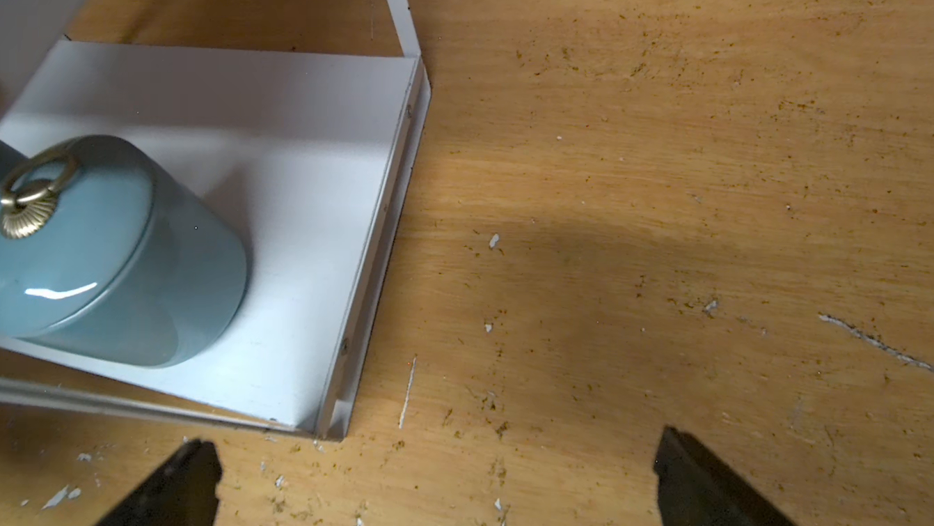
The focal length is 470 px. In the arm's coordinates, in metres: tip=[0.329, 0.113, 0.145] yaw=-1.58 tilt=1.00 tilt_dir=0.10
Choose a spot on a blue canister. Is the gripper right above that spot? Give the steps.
Blue canister: pixel (96, 253)
Going straight down, the gripper lands at: (478, 478)
Error right in the image ≈ -0.122 m
Error up in the image ≈ 0.061 m
Image right, in the arm's axes = (cos(yaw), sin(yaw)) = (cos(-1.58), sin(-1.58)) = (-0.009, -1.000)
Image up, in the arm's axes = (-sin(yaw), cos(yaw)) = (1.000, -0.009)
Move = error right × image right + error up × image up = -0.122 × (-0.009, -1.000) + 0.061 × (1.000, -0.009) = (0.062, 0.121) m
Goal = tip + move = (0.329, 0.113) + (0.062, 0.121) = (0.391, 0.234) m
Distance to move = √(0.062² + 0.121²) = 0.136 m
Lined up (within 0.02 m)? 0.136 ≥ 0.02, so no
